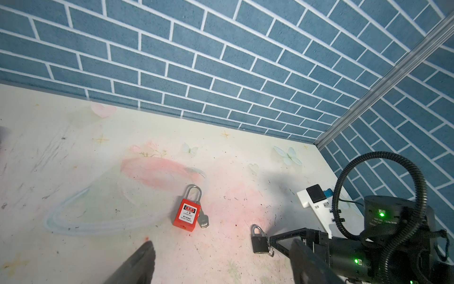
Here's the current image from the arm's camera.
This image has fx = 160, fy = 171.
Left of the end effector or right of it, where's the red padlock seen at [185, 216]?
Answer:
left
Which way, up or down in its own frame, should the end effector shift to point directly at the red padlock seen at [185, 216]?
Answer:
down
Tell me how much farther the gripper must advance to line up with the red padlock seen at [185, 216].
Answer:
0.158 m
